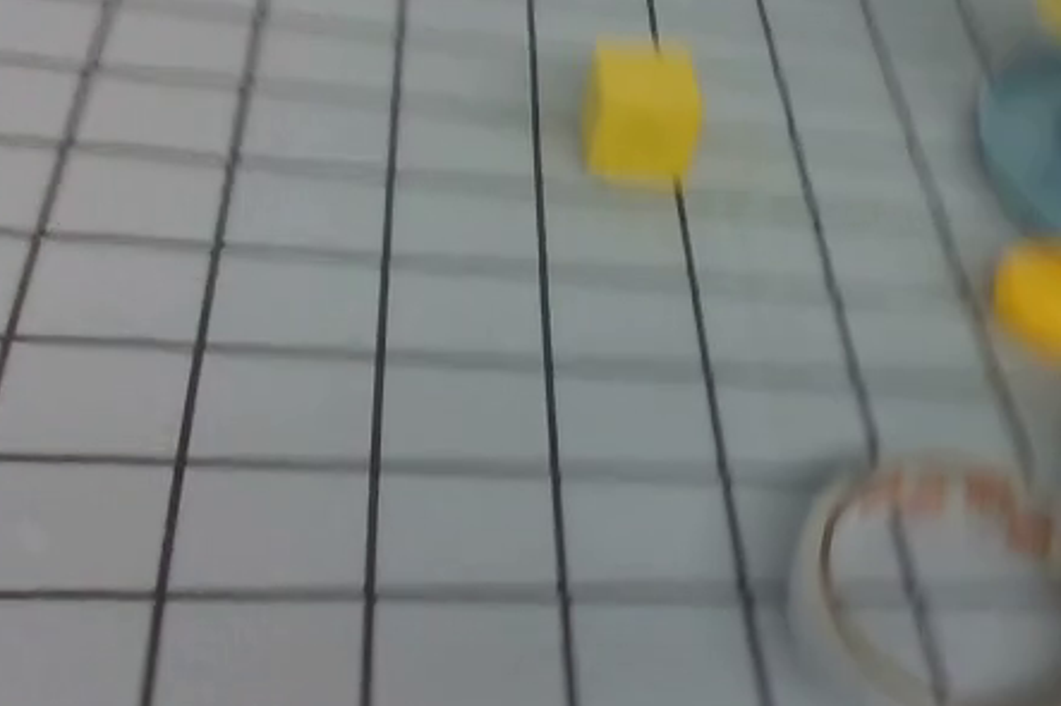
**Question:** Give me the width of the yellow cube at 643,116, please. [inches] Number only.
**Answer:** 1.5

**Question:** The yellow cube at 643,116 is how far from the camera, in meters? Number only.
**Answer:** 0.477

